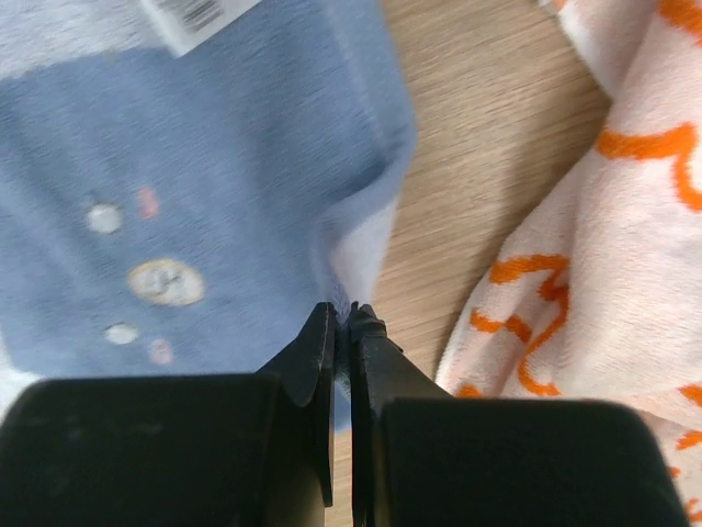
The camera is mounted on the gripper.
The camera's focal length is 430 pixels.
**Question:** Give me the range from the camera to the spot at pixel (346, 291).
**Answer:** 0.167 metres.

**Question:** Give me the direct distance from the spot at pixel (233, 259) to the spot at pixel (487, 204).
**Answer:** 0.103 metres.

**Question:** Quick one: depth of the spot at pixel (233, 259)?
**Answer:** 0.172 metres.

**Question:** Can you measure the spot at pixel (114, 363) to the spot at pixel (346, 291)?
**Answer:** 0.114 metres.

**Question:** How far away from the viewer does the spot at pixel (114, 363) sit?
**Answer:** 0.194 metres.

